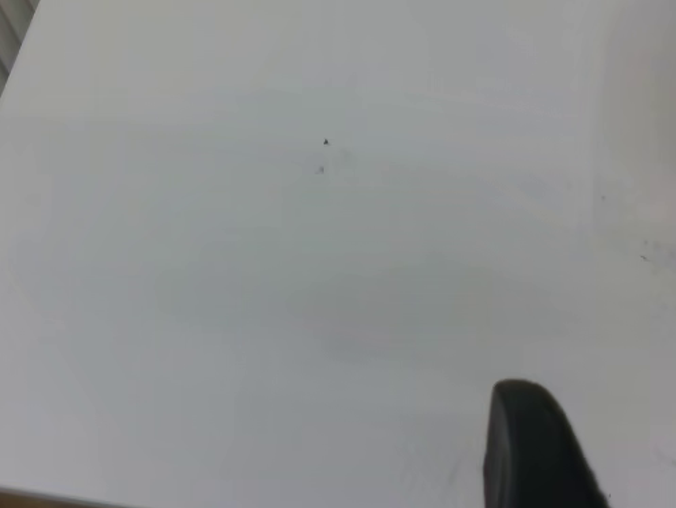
the point at (104,364) z-depth: 0.452 meters
sensor-to-point at (339,195) distance: 0.498 meters
spatial distance the point at (339,195) to the point at (104,364): 0.166 meters
more distant of the point at (638,489) / the point at (675,143): The point at (675,143)
